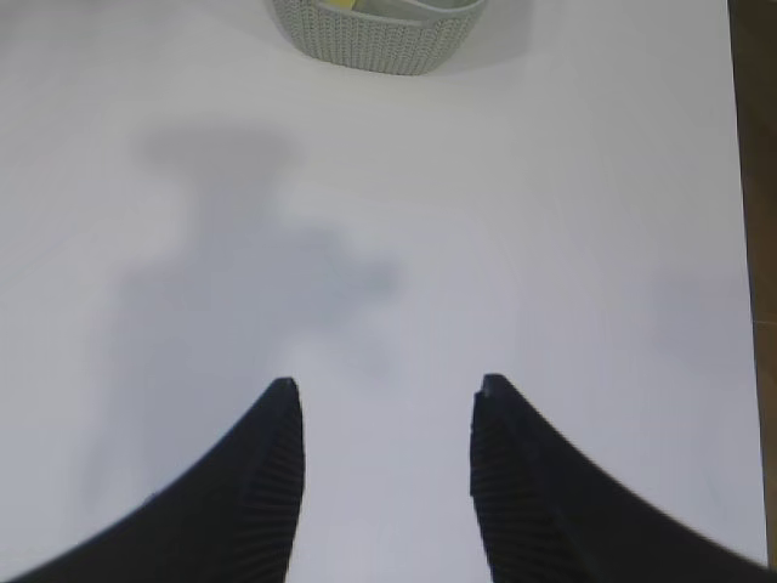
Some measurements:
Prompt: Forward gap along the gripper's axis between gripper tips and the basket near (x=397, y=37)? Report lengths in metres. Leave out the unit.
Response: 0.312

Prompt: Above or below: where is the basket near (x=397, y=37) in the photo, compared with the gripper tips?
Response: above

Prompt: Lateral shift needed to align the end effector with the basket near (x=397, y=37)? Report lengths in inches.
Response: 0.6 right

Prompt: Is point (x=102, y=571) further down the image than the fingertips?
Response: yes

